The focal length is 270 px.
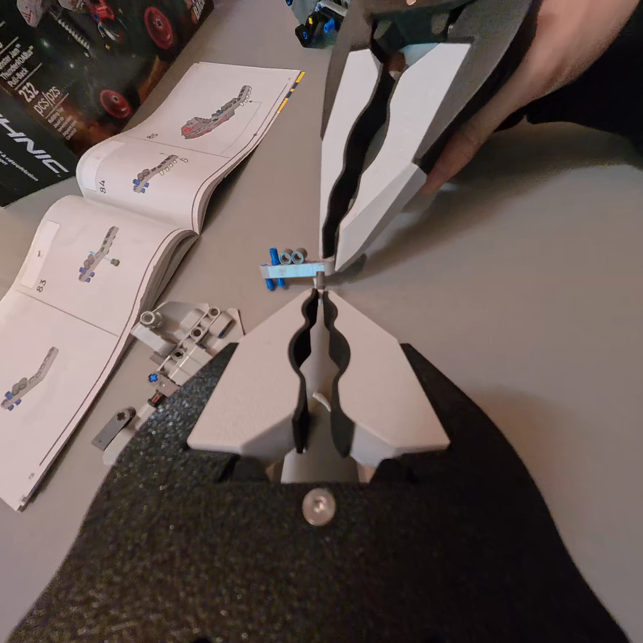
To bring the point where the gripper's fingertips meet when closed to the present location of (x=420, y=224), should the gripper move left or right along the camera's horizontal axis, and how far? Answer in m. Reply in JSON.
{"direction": "right", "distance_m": 0.066}

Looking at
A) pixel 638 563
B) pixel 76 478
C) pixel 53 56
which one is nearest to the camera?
pixel 638 563

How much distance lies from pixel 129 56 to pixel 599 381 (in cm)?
43.9

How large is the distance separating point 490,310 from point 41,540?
10.91 inches

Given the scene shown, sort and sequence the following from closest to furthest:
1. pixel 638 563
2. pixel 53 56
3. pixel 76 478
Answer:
pixel 638 563
pixel 76 478
pixel 53 56

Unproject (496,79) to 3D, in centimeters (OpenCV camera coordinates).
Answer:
(6.4, -8.8, 9.8)

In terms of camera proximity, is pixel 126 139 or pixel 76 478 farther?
pixel 126 139

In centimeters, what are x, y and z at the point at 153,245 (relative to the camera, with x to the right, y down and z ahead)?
(-11.4, -5.2, 18.4)

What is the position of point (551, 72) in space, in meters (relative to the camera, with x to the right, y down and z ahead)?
(0.096, -0.104, 0.112)

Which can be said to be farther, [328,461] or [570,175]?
[570,175]

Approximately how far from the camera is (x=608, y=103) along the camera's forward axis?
14.4 cm

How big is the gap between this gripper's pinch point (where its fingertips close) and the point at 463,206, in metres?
0.12

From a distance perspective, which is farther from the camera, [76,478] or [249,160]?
[249,160]

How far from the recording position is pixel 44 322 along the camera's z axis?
0.19 meters

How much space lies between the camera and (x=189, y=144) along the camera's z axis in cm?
23.2

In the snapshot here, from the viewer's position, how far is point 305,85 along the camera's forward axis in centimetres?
24.7

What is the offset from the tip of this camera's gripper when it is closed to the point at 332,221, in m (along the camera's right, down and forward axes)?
(0.006, -0.041, -0.003)

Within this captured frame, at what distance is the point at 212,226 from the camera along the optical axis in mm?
206

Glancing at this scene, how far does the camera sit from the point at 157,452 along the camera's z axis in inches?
2.46

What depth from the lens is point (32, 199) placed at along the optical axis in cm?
24.8

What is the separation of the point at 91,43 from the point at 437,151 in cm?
31.1

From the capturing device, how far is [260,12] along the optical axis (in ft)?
1.00

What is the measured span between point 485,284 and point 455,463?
0.427ft

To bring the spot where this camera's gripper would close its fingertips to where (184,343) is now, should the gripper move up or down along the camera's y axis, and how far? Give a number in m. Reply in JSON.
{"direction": "down", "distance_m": 0.028}

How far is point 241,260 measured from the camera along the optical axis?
0.626 ft

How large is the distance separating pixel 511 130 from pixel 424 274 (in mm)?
134

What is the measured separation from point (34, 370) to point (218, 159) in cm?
19.9
